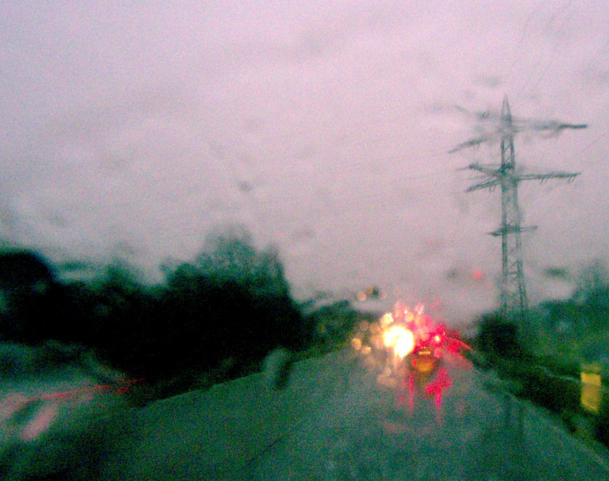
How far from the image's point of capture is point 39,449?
3958 mm

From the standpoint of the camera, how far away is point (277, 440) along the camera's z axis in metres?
7.04

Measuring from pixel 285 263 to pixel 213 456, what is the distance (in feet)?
105

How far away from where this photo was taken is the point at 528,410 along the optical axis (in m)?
7.92

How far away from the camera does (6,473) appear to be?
144 inches

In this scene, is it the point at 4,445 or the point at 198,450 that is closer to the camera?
the point at 4,445

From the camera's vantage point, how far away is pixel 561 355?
769cm

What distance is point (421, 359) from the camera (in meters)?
18.6

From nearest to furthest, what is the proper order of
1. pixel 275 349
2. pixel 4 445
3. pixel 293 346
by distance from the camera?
pixel 4 445 < pixel 275 349 < pixel 293 346

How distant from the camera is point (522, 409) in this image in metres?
8.12

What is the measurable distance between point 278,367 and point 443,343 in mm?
6828

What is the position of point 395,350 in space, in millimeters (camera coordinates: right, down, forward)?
(3706, 4367, 18877)

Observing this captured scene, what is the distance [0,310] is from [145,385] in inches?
435

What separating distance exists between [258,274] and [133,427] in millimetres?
31373

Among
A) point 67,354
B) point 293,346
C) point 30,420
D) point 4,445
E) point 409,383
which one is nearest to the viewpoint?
point 4,445

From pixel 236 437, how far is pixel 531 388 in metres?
7.01

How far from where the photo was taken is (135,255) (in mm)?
20618

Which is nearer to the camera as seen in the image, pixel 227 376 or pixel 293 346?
pixel 227 376

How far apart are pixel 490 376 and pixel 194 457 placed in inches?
429

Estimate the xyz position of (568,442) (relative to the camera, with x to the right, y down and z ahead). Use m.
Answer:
(3.50, 2.63, 5.56)

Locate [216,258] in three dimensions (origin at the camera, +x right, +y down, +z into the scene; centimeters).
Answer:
(-605, 153, 3820)

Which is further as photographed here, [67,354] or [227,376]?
[227,376]

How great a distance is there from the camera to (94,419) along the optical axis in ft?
15.2
